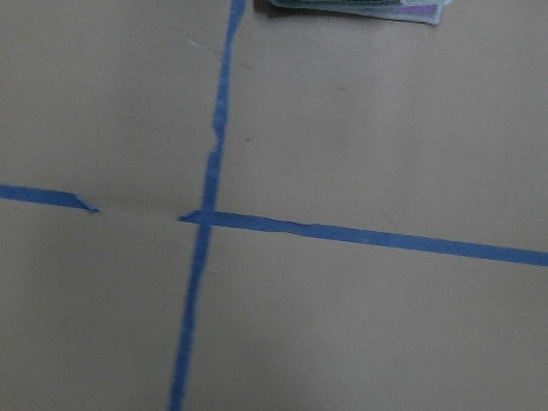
<question>depth of the spot at x=263, y=150</question>
<answer>328 mm</answer>
<question>depth of the spot at x=521, y=391</question>
<answer>336 mm</answer>
<question>depth of the spot at x=198, y=324</question>
<answer>331 mm</answer>
